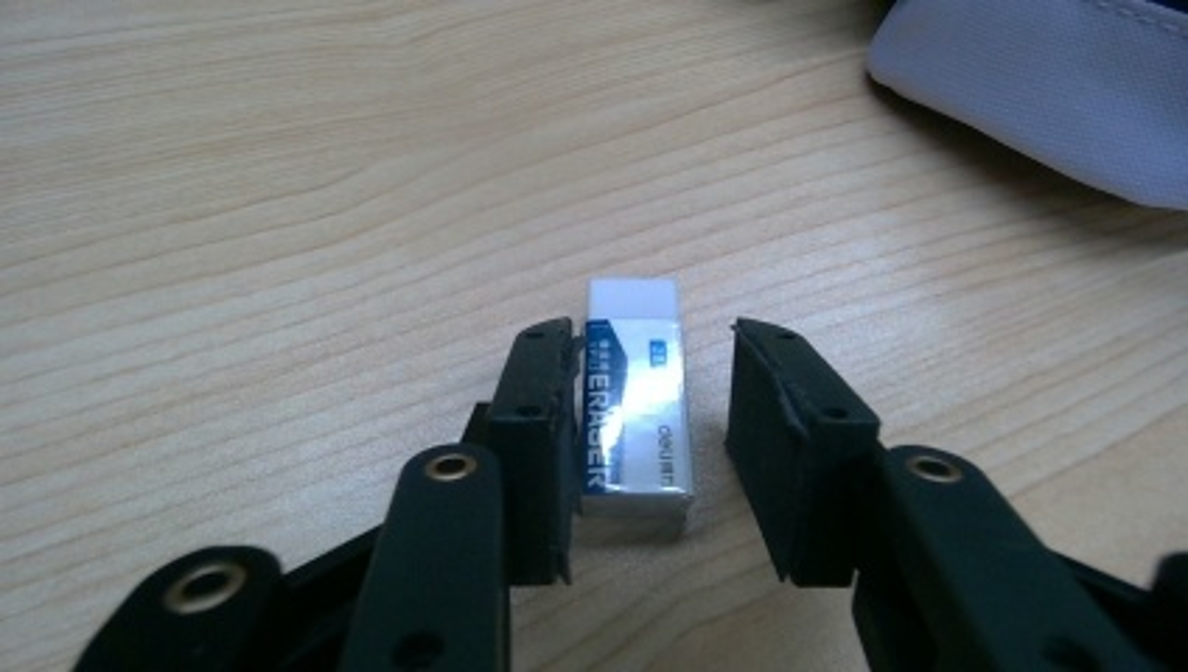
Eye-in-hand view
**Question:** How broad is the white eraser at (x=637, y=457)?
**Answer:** 0.7 in

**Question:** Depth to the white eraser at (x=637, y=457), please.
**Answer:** 3.9 in

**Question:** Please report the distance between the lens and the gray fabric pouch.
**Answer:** 4.6 in

